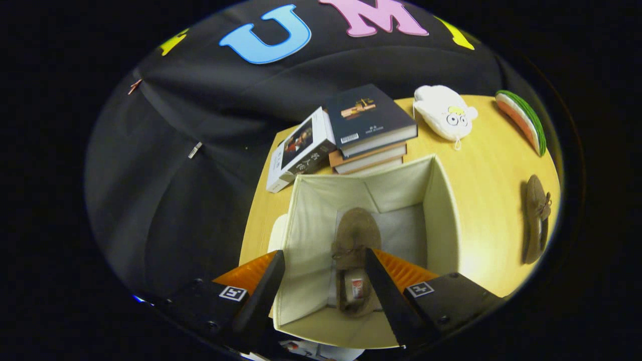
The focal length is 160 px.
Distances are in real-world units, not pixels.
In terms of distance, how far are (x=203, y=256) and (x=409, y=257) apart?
90.6 cm

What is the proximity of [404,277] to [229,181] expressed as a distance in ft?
3.297

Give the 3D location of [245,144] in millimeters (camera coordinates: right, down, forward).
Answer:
(-444, -273, 808)

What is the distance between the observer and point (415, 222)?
275 mm

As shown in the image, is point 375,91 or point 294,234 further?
point 375,91

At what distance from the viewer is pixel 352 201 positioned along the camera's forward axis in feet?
0.961

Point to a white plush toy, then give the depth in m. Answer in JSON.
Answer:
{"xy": [446, 118], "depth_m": 0.278}

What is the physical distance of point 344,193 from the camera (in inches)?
10.73

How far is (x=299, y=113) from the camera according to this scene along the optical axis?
66.4 centimetres

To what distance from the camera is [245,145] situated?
817mm

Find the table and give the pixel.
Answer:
[482,165]

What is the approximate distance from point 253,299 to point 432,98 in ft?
1.665

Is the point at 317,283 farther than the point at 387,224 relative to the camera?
No

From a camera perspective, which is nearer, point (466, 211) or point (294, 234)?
point (294, 234)

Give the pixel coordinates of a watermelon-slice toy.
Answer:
[524, 121]

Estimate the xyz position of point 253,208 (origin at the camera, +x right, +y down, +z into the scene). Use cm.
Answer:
(-26.3, 8.9, 55.7)

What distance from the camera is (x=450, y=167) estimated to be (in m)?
0.308

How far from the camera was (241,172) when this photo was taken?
89.8cm

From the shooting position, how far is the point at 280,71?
1.524 ft

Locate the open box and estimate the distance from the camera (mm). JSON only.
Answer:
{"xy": [444, 210], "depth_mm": 153}

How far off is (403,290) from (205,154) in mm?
1035
